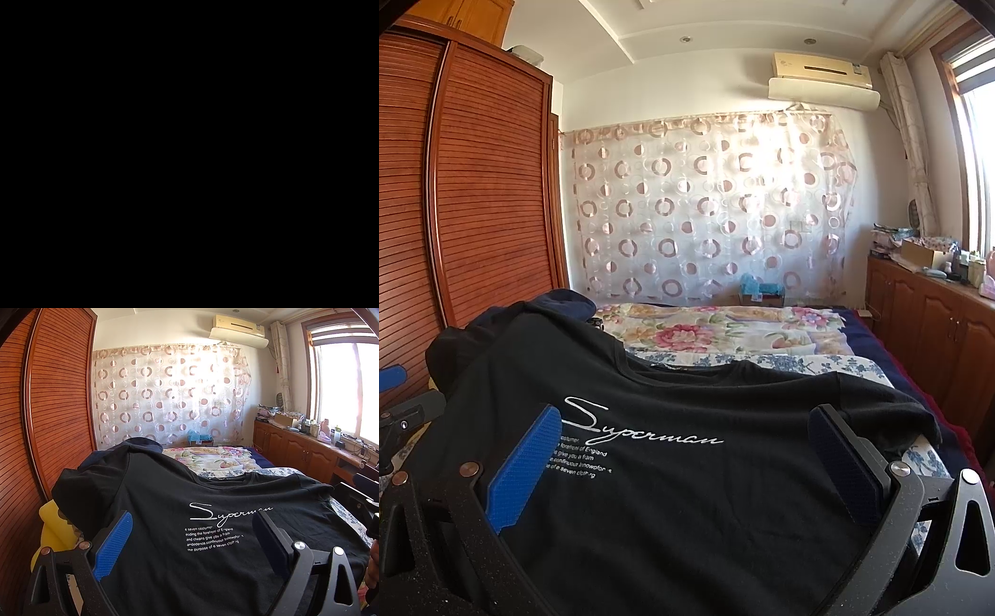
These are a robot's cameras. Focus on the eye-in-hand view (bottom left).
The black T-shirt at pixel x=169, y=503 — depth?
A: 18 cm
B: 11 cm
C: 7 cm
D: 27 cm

D

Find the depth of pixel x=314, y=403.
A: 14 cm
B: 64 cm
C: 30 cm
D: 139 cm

D

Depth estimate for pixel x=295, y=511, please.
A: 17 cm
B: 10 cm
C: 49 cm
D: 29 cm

D

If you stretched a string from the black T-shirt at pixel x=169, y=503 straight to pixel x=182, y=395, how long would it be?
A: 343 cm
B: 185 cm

B

